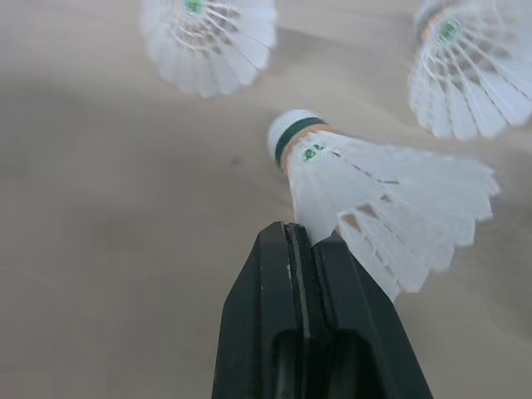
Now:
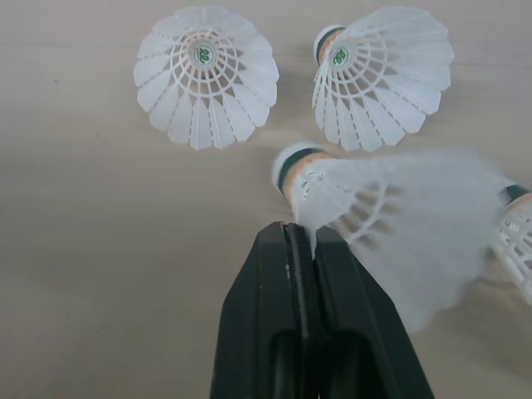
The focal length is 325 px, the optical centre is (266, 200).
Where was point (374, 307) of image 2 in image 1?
on the gripper
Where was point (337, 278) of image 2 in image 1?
on the gripper
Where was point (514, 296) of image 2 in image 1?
out of view
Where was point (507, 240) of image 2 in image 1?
out of view
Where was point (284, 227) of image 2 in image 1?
on the gripper
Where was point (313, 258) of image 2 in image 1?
on the gripper
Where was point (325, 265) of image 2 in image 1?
on the gripper
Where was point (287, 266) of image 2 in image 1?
on the gripper
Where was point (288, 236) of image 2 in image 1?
on the gripper
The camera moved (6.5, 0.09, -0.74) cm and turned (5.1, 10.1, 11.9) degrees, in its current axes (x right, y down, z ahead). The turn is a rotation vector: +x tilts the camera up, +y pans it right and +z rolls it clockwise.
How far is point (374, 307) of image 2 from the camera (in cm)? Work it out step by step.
Match in image 1: it moves with the camera, so can't triangulate
Depth: about 6.2 cm
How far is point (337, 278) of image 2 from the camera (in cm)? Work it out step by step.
Match in image 1: it moves with the camera, so can't triangulate
Depth: about 6.5 cm
